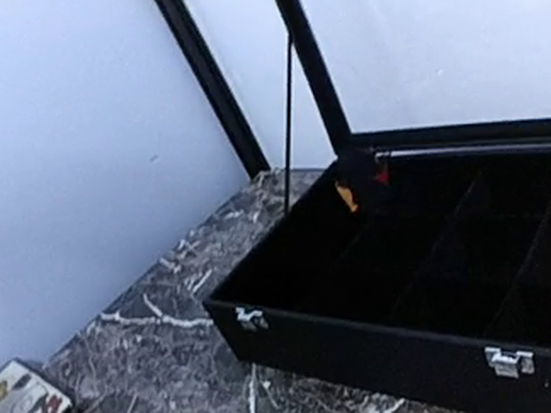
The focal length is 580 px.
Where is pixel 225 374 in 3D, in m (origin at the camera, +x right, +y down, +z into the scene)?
(-0.047, 0.159, 0.536)

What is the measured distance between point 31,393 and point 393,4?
59.6 cm

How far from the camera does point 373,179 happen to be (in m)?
0.578

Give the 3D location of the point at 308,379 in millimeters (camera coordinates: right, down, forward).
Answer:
(29, 148, 483)

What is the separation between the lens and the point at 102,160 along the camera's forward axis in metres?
0.817

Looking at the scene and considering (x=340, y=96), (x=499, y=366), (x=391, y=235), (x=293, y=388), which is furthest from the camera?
(x=340, y=96)

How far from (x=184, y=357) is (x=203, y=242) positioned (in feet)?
0.806

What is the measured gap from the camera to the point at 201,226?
0.857 meters

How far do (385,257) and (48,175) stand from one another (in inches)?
18.98

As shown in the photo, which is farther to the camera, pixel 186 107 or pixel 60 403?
pixel 186 107

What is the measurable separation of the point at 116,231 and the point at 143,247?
0.169ft

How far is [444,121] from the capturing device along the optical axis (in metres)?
0.588

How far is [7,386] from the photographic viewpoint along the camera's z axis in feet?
2.210

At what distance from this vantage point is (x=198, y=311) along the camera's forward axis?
2.156ft

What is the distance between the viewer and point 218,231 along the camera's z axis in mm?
814

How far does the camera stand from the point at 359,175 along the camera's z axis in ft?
1.915

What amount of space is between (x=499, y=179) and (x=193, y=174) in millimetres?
523

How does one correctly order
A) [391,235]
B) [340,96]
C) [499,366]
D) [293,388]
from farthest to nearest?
[340,96], [391,235], [293,388], [499,366]

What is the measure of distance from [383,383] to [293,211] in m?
0.223

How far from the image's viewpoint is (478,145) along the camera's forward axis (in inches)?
21.28

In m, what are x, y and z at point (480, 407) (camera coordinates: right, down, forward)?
(0.142, 0.134, 0.365)

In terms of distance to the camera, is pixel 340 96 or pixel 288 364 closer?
pixel 288 364

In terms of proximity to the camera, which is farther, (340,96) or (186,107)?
(186,107)
